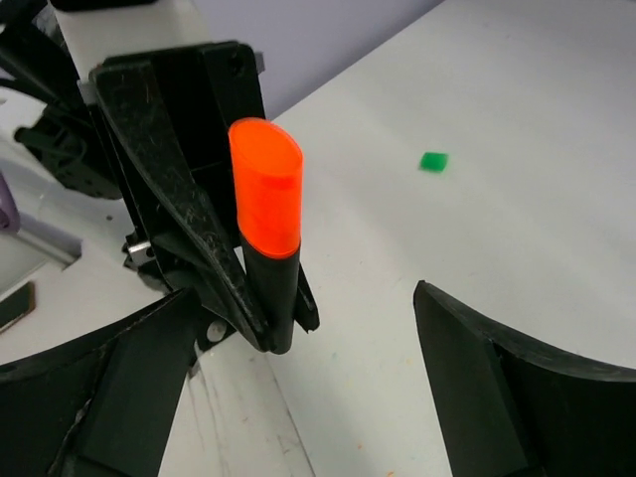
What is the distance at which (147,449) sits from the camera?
10.4 cm

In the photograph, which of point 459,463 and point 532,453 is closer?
point 532,453

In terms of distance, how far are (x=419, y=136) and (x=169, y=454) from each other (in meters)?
0.533

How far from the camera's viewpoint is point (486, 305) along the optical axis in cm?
41.3

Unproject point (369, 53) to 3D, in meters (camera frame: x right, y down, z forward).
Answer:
(0.096, -0.366, 0.759)

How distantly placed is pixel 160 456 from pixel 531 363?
103 mm

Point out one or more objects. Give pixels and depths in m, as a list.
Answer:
- orange cap [269, 229]: 0.119 m

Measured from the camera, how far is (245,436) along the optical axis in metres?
0.437

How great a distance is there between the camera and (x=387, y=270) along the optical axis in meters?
0.480

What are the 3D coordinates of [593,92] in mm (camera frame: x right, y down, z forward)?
(353, -191, 500)

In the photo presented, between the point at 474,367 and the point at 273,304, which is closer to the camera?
the point at 474,367

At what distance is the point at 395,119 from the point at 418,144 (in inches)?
2.87

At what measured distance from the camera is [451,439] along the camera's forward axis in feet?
0.353

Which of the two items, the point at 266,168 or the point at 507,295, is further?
the point at 507,295

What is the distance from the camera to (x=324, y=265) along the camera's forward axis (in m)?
0.519

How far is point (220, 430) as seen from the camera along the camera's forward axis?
0.453m

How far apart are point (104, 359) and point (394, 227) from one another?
0.450 metres

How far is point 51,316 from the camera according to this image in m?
0.683
